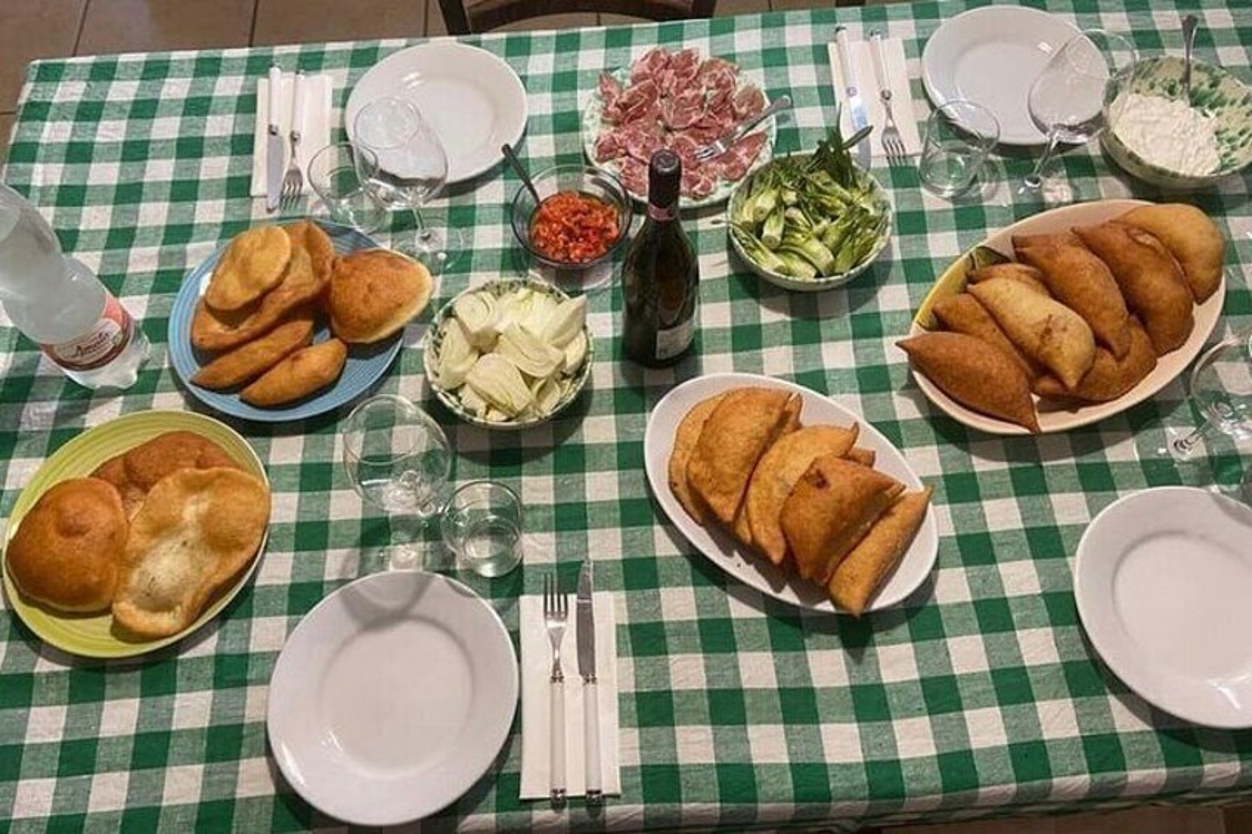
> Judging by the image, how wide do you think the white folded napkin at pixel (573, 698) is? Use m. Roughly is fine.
0.1 meters
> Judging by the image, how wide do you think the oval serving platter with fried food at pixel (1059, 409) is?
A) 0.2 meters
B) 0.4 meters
A
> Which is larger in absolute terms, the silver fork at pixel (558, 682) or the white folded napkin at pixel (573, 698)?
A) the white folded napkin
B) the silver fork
B
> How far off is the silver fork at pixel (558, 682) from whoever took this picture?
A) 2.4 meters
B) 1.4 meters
B
